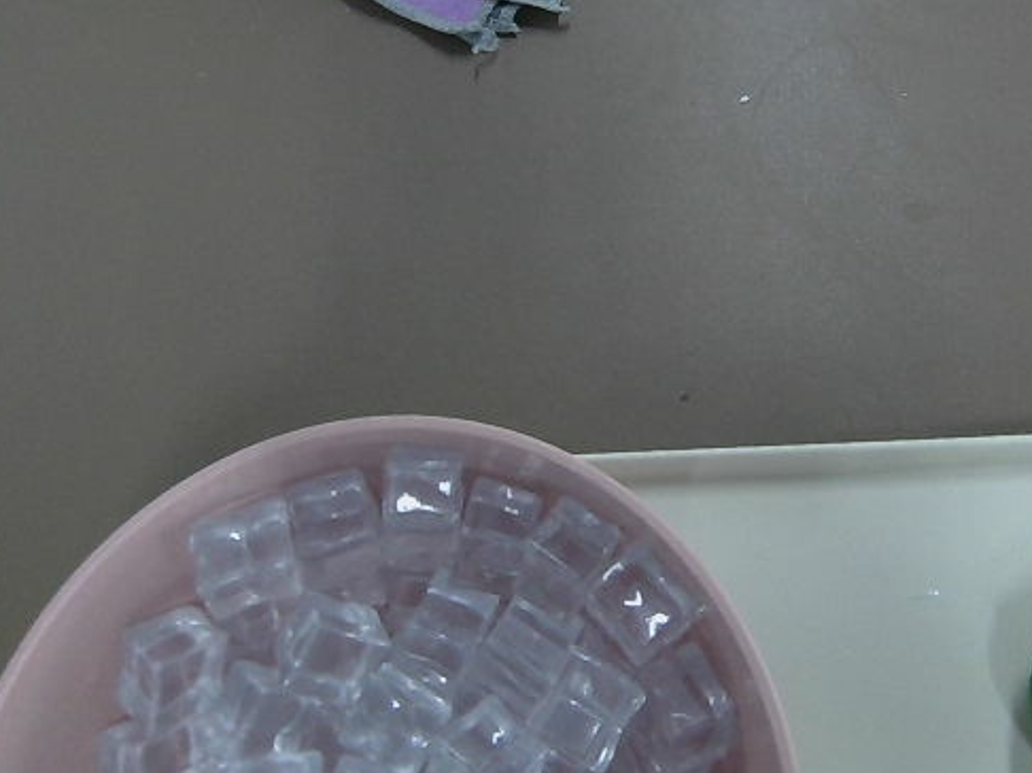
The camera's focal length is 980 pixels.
### Would a gripper nudging the ice cube near (x=173, y=650) straight to the image's vertical midline push it right or left?
Right

### To put the ice cube near (x=173, y=650) dead centre, is aiming the camera a bit more to the left the correct fix?
Yes

